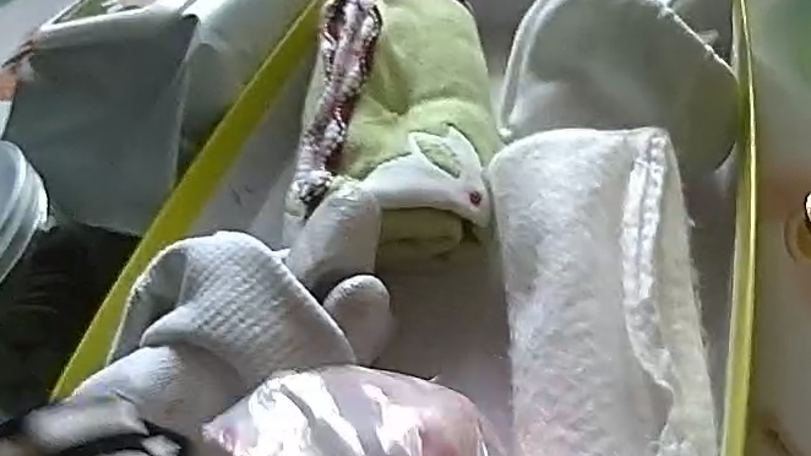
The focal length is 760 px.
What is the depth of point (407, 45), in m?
0.225
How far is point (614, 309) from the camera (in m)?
0.158
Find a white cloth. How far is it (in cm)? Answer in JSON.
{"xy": [611, 370], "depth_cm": 15.1}
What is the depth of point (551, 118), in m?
0.204
